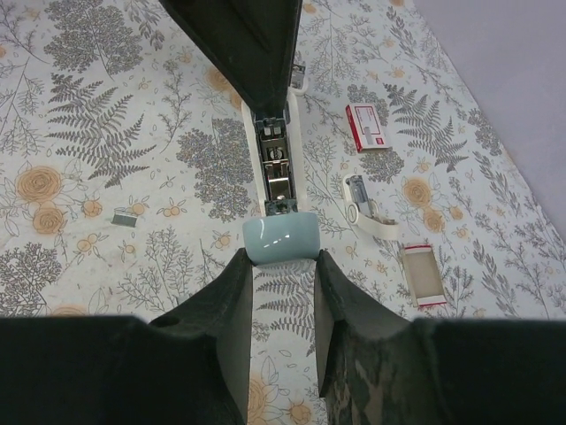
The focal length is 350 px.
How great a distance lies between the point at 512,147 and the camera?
19.65 inches

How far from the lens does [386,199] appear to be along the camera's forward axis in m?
0.43

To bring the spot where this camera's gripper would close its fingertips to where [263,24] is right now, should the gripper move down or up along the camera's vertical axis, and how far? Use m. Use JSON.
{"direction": "up", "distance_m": 0.103}

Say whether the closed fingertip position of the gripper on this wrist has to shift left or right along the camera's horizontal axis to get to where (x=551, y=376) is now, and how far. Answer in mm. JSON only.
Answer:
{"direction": "right", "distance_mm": 25}

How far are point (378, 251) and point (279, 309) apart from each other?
0.444 feet

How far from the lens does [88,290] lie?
0.32 meters

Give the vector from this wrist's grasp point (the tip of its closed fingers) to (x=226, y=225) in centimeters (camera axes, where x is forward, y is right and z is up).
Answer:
(22.3, -6.3, 0.9)

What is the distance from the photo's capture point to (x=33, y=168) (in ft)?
1.14

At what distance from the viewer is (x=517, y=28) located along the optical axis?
1.467 ft

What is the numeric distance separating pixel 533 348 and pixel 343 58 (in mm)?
525

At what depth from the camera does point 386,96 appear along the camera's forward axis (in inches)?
19.25

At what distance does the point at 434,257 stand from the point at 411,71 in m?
0.29

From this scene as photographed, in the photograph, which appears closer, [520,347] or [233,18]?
[520,347]

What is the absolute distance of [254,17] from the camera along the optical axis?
149mm

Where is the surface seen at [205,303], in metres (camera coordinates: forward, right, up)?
(0.089, -0.021, -0.022)

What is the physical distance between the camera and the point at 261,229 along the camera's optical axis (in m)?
0.13

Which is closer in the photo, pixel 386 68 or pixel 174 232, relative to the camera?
pixel 174 232

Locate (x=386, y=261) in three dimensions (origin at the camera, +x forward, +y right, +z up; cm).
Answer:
(39.9, 11.5, -5.2)

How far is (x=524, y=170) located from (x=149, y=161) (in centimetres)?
50.6

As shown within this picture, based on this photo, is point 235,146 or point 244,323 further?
point 235,146

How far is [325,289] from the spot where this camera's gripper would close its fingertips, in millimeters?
52

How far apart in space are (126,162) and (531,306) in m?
0.51

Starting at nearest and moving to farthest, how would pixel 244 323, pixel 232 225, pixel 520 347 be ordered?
pixel 520 347
pixel 244 323
pixel 232 225

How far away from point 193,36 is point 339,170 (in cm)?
30.0

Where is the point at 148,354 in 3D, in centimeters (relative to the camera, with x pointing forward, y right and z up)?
(3.2, -1.3, -1.3)

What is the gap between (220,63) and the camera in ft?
0.52

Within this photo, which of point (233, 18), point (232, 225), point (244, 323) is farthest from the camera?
point (232, 225)
